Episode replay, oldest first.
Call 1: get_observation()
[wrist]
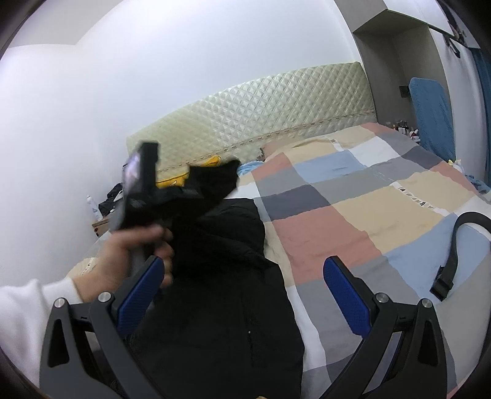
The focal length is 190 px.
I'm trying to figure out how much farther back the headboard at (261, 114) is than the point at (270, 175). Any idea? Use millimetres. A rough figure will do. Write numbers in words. Two hundred twenty-three millimetres.
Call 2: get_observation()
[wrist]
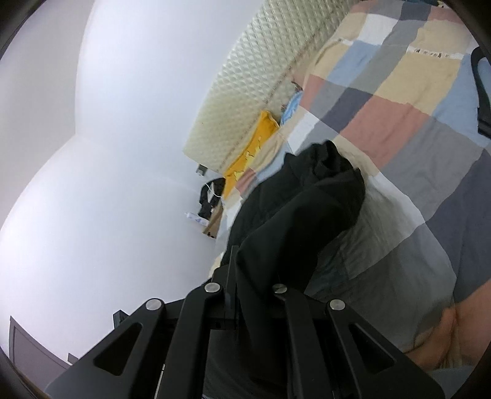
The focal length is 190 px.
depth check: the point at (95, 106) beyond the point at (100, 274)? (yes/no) Yes.
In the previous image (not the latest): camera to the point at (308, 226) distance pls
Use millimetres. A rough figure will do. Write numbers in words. Four hundred forty-four millimetres.
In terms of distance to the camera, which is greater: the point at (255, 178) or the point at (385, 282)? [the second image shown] The point at (255, 178).
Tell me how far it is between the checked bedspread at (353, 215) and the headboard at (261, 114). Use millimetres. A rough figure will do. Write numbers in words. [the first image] Eight hundred twenty-three millimetres.
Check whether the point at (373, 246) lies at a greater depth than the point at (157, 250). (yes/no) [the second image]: No.
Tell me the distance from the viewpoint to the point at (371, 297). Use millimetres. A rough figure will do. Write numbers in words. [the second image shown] Two hundred twenty-five millimetres.
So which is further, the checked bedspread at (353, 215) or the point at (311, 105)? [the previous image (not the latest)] The point at (311, 105).
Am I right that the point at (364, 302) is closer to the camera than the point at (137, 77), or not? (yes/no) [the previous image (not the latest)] Yes.
